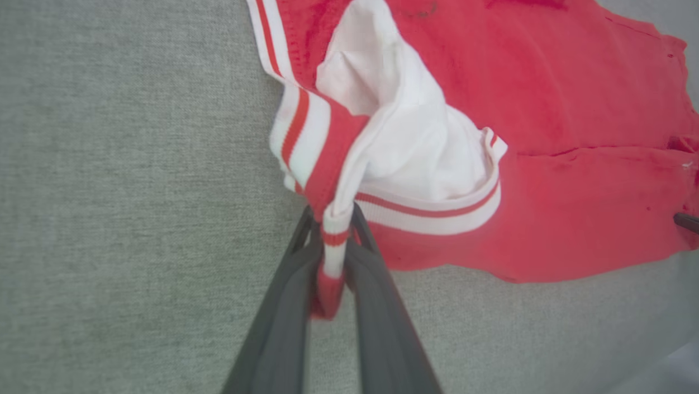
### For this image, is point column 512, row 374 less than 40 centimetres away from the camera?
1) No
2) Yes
2) Yes

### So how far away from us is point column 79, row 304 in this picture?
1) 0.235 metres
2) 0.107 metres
2) 0.107 metres

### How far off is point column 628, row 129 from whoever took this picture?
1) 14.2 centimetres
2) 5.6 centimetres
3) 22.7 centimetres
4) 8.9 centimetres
3) 22.7 centimetres

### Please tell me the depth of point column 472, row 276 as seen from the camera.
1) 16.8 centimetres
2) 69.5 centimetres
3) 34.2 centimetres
1) 16.8 centimetres

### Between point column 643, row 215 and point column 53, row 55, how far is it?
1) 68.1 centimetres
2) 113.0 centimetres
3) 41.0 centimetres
3) 41.0 centimetres

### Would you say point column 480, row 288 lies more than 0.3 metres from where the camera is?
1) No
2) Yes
1) No

